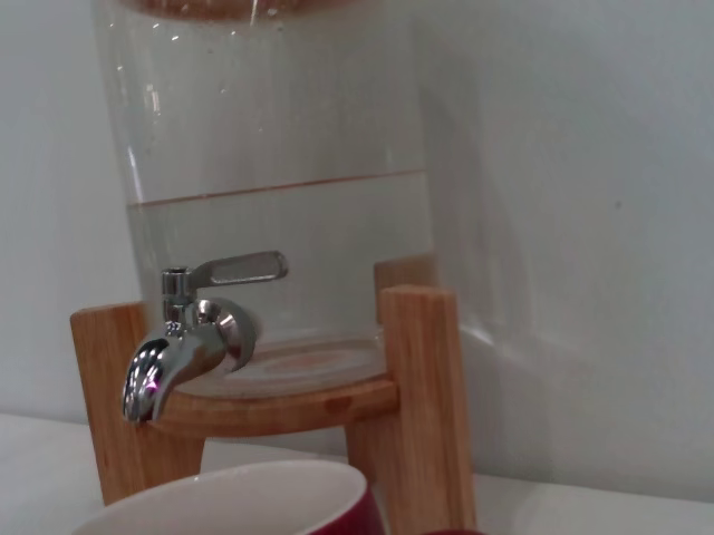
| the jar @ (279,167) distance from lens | 28.1 cm |
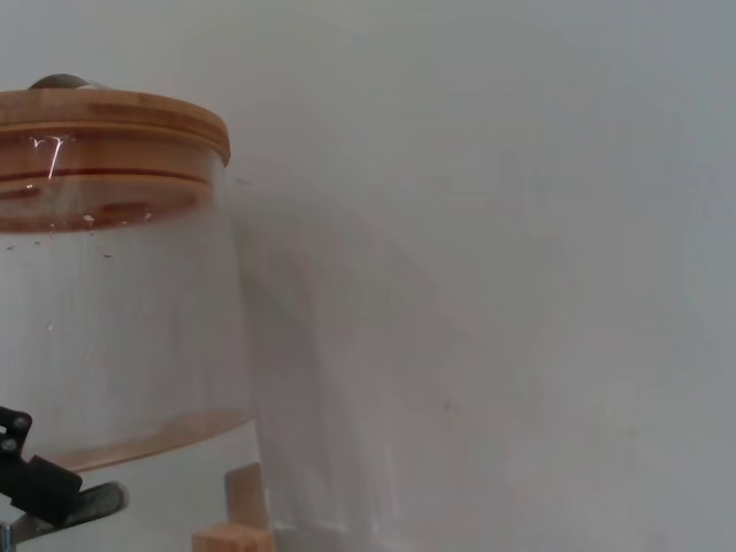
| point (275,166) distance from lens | 41.3 cm |
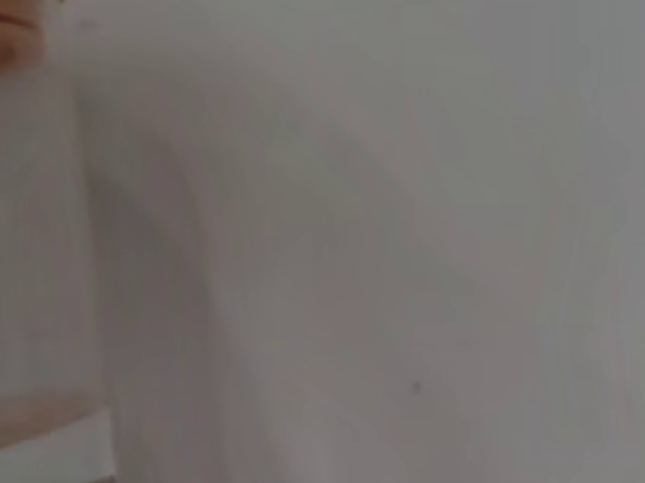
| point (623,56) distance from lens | 35.6 cm |
